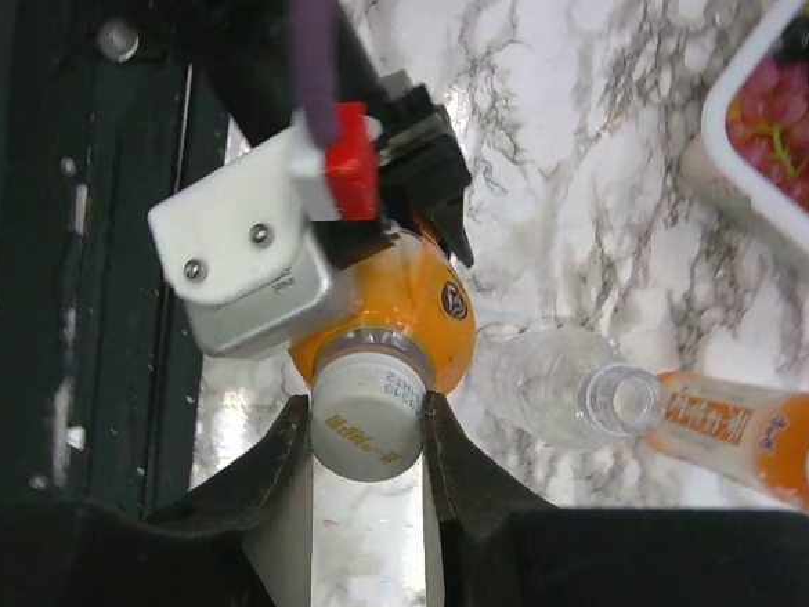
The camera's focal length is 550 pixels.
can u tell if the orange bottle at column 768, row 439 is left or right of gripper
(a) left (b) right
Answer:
(b)
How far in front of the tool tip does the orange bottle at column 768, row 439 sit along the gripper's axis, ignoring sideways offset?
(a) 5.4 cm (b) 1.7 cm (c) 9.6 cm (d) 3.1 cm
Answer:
(a)
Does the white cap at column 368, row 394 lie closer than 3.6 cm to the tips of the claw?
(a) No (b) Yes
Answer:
(b)
